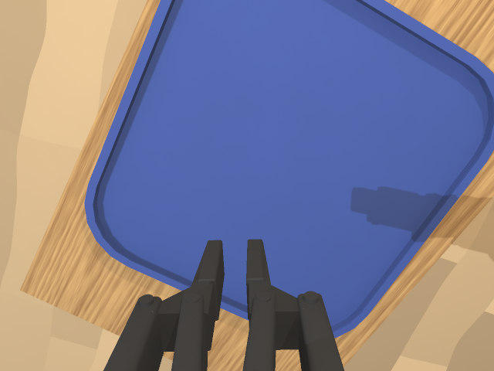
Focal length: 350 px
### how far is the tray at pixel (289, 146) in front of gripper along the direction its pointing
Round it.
12 cm

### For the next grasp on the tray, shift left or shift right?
right

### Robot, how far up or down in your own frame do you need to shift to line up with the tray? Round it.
up 2 cm

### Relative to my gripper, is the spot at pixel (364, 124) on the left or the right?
right

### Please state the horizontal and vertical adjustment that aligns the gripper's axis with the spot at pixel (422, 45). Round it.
right 12 cm and up 9 cm

